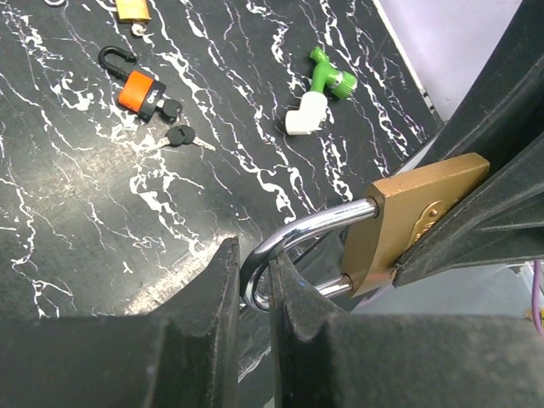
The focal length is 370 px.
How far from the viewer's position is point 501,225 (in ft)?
0.484

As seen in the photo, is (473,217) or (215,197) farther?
(215,197)

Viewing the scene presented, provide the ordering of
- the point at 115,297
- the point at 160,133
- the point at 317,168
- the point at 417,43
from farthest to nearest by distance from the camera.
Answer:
the point at 417,43
the point at 317,168
the point at 160,133
the point at 115,297

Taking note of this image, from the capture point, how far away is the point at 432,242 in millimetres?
146

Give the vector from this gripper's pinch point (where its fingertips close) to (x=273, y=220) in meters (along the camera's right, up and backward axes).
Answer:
(0.008, -0.004, -0.369)

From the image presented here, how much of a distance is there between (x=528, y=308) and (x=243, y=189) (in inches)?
27.85

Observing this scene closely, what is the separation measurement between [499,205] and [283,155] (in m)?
0.412

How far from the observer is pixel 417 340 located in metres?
0.032

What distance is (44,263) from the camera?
38.0cm

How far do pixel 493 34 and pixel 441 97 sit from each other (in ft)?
0.481

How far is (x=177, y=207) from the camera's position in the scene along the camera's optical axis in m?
0.454

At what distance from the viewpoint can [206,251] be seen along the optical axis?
0.467 m

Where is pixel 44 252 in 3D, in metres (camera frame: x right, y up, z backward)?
(-0.242, -0.052, -0.381)

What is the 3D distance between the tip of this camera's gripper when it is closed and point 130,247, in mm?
318

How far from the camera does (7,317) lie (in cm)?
35.9

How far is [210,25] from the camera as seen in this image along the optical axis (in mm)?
503

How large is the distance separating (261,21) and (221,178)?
0.248 metres

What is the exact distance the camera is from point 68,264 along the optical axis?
0.390 meters

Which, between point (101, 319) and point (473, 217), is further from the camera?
point (473, 217)

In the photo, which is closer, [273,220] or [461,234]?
[461,234]

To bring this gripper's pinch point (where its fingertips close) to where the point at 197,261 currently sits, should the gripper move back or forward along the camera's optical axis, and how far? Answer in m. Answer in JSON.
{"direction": "forward", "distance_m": 0.310}

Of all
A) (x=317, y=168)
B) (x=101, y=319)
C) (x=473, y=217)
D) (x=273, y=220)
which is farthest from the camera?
(x=317, y=168)

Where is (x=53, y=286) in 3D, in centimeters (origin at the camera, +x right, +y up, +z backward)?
(-23.2, -8.8, -38.2)

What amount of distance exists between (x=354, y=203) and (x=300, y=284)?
1.82 inches

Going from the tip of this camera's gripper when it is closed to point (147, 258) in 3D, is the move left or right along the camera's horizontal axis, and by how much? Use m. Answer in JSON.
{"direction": "left", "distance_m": 0.141}

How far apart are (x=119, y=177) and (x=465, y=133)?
1.233 ft

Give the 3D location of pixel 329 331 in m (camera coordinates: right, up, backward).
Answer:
(0.006, -0.014, -0.041)
